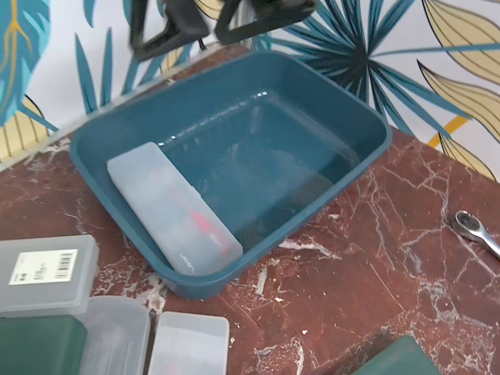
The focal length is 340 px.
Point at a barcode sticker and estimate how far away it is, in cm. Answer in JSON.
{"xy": [43, 266], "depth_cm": 32.9}
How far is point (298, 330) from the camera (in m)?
0.357
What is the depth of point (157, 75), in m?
0.632
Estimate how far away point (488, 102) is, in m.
0.519
